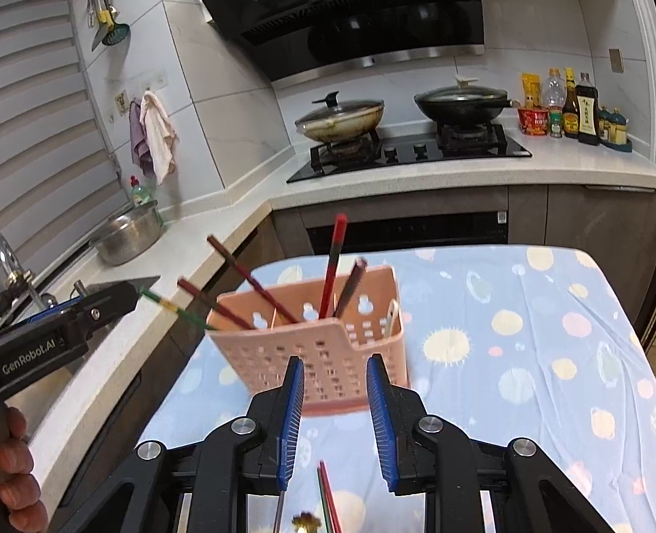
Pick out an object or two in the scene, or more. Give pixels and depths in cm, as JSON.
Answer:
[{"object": "pink perforated utensil basket", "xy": [327, 354], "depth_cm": 27.9}, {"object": "gold flower-headed spoon", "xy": [307, 526], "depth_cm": 21.5}]

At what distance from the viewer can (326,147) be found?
1093 mm

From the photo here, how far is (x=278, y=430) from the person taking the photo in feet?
0.256

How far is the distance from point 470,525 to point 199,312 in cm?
66.0

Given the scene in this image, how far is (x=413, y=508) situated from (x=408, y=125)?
1304 mm

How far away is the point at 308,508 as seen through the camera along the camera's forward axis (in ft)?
0.780

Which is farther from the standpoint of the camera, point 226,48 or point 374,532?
point 226,48

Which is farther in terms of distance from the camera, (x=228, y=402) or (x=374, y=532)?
(x=228, y=402)

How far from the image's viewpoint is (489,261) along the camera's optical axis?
46.9 centimetres

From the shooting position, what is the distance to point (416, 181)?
76.0 cm

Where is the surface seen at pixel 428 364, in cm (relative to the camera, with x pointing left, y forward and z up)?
(-12.2, 35.4, -11.8)

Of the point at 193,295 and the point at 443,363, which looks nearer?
the point at 193,295

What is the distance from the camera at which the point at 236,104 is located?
0.997 m

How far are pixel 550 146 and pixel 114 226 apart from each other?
148.7 centimetres

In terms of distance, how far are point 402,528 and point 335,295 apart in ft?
0.784

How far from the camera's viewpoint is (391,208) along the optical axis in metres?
0.833

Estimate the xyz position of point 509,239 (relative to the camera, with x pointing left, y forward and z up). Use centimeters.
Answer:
(-51.3, 78.3, 8.3)

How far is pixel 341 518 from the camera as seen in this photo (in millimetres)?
223
